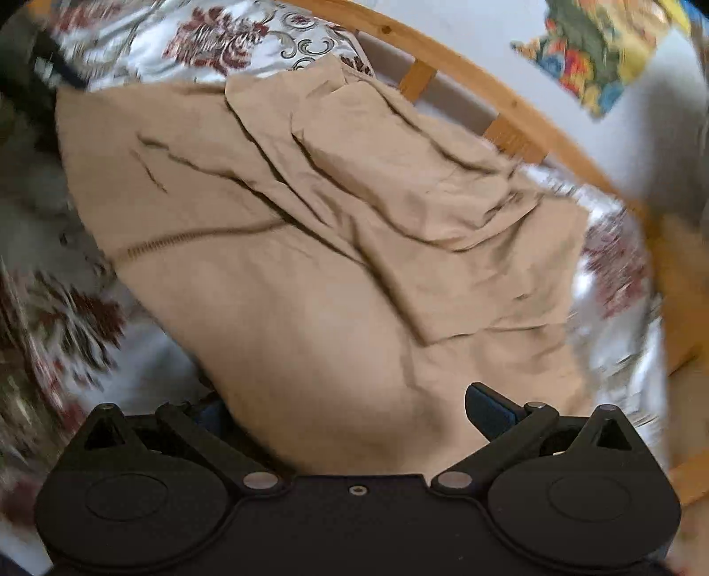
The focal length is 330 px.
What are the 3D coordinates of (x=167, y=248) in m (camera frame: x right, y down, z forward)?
(-0.113, -0.034, 0.170)

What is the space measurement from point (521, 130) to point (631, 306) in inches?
14.34

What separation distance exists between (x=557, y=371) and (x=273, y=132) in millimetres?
361

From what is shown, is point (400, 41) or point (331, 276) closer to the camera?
point (331, 276)

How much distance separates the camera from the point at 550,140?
475mm

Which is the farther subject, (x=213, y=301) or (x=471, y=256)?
(x=471, y=256)

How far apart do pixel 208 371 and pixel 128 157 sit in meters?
0.208

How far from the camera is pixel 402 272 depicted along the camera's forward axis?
266 millimetres

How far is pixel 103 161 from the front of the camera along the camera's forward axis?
0.619ft

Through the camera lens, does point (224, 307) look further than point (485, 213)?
No

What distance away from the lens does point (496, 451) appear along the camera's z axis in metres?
0.066

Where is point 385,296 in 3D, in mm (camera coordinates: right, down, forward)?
(19, -7, 241)

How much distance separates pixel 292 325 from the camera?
0.613 feet

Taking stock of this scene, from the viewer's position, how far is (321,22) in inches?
18.22

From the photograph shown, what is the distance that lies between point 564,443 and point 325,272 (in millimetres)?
186

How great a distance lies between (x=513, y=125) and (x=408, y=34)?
26.5 centimetres

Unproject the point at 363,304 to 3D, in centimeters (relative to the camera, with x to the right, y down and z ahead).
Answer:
(0.3, -0.1, 22.5)

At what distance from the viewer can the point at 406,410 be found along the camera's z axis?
0.592ft

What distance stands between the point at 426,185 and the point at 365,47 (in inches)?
18.39

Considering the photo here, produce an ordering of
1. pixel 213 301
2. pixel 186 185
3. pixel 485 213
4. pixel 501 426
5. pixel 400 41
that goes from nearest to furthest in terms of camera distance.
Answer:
pixel 501 426
pixel 213 301
pixel 186 185
pixel 485 213
pixel 400 41

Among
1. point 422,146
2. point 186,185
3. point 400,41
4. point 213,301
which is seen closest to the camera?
point 213,301

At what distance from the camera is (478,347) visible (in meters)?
0.237

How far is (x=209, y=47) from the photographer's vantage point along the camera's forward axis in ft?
1.158
